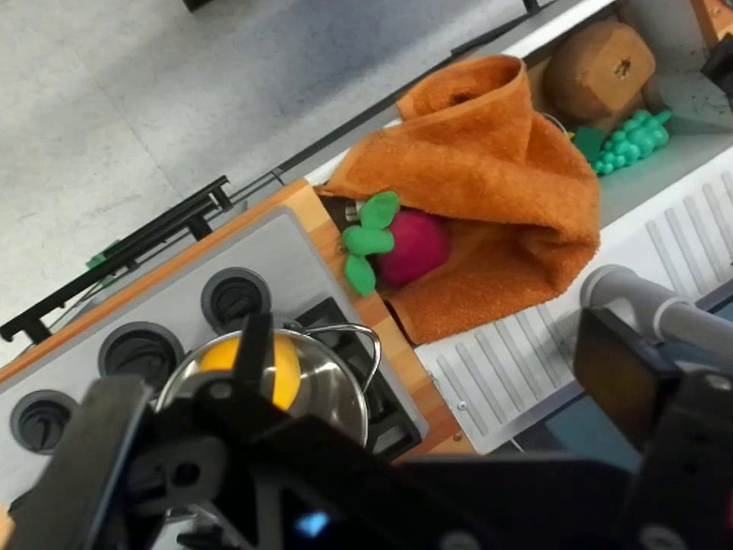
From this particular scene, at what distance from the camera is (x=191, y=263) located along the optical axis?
1.296ft

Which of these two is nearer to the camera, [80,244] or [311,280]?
[311,280]

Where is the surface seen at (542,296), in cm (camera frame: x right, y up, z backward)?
(12.7, -1.5, -41.1)

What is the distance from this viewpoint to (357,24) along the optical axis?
2.950ft

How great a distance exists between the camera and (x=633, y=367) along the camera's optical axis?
126 mm

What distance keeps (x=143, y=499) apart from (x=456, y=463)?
0.174 feet

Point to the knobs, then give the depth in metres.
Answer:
(140, 354), 0.382 metres

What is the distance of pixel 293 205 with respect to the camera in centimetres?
40.4

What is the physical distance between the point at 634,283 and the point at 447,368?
150 millimetres

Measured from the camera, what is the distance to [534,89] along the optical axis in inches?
19.38

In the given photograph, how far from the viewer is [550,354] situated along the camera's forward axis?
1.515 feet

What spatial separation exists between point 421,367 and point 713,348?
7.64 inches

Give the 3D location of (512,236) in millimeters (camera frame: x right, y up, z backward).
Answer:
(117, 31, -456)

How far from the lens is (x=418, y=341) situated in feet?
1.409

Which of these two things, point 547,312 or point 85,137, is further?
point 85,137

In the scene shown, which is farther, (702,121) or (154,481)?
(702,121)

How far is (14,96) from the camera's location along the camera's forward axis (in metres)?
0.828

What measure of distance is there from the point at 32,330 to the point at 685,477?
0.480 meters
